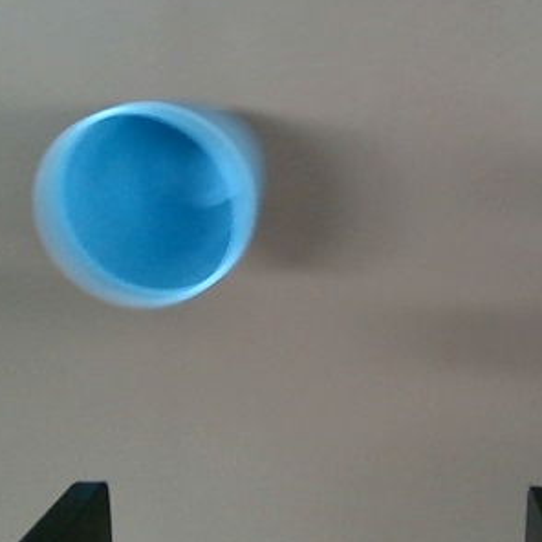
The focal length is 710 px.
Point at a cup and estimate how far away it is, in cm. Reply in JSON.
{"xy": [147, 205], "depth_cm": 36.0}
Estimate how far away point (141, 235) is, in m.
0.341
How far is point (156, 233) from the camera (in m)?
0.350
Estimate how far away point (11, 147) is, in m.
0.367
